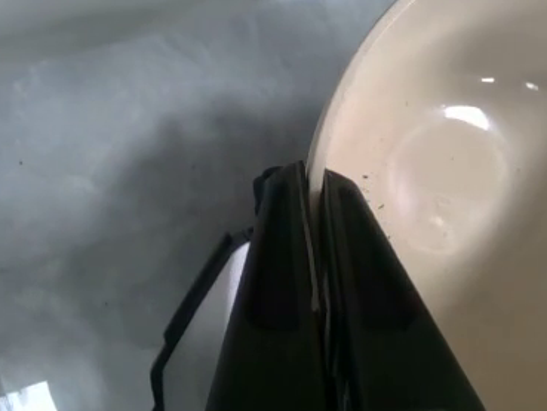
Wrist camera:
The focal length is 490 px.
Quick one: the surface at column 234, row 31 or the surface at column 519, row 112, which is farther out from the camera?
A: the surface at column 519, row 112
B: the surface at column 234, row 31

B

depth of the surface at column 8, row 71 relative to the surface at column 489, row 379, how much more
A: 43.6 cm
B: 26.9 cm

A

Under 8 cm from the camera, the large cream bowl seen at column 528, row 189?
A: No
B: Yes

A

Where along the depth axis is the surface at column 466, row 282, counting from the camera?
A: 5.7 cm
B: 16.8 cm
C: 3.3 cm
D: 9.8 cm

B

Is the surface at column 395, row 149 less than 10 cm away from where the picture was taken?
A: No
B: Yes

A

